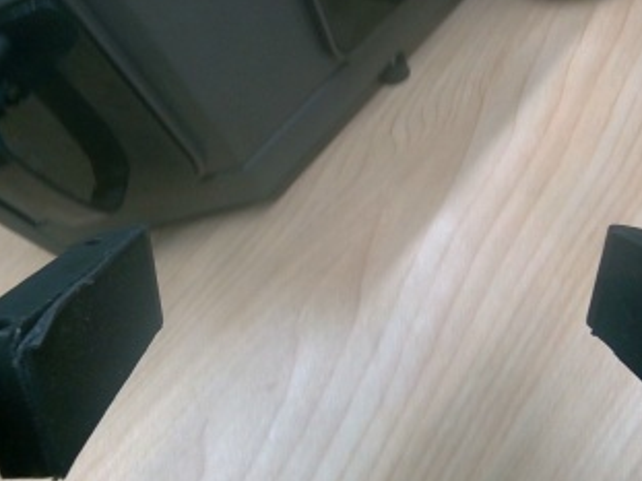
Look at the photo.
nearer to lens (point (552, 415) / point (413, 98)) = Point (552, 415).
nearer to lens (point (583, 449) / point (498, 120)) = Point (583, 449).
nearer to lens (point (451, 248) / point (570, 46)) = Point (451, 248).
